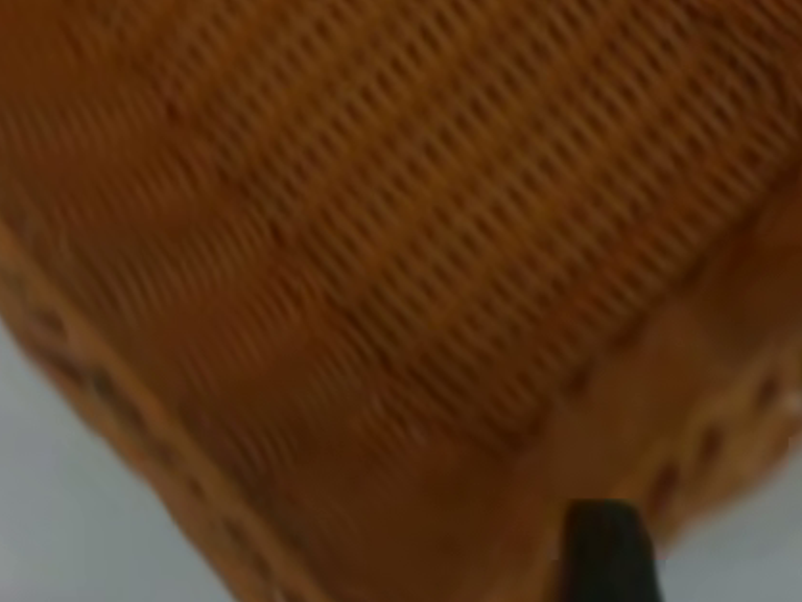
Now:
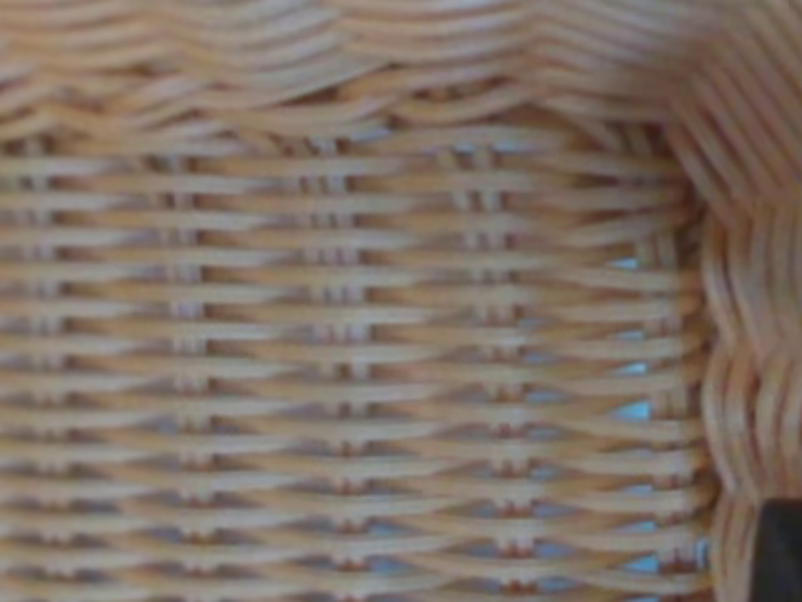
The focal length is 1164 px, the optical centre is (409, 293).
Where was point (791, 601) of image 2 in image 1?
on the gripper
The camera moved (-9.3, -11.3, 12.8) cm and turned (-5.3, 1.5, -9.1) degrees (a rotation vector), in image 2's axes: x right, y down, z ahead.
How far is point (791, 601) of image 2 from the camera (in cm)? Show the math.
In image 1: it moves with the camera, so can't triangulate
Estimated depth: about 10.3 cm
